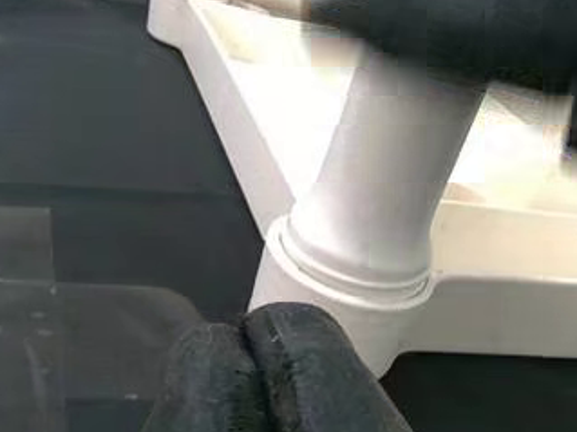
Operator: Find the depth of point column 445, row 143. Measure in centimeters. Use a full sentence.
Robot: Measured from the camera, point column 445, row 143 is 21.0 centimeters away.
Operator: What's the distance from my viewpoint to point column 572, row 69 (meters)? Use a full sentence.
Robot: Point column 572, row 69 lies at roughly 0.163 meters from the camera.
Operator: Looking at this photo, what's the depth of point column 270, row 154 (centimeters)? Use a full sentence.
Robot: The range from the camera to point column 270, row 154 is 31.2 centimeters.
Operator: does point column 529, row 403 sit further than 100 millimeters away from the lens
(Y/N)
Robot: Y.
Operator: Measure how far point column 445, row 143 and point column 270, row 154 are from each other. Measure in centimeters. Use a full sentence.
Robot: In the real scene, point column 445, row 143 and point column 270, row 154 are separated by 11.4 centimeters, point to point.
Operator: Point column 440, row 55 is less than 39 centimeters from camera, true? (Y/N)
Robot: Y.
